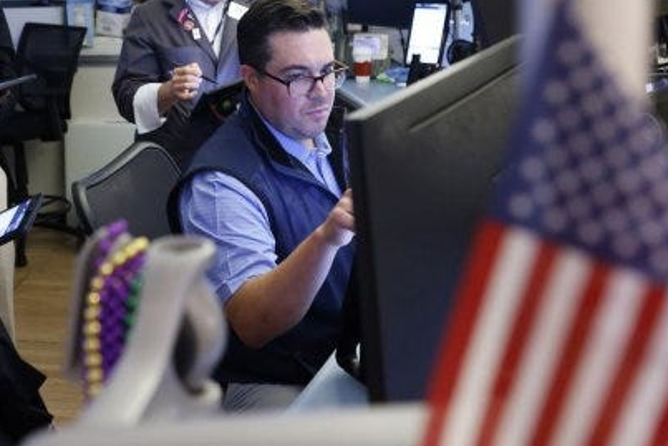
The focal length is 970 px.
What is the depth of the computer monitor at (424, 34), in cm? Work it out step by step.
Edges: (431, 3), (423, 64)
Actual size ~ 26.0 cm
Size in the image = sqrt((431 - 423)**2 + (64 - 3)**2) = 62 px
Distance = focal length * actual size / size in the image = 970 * 26.0 / 62 = 406.8 cm
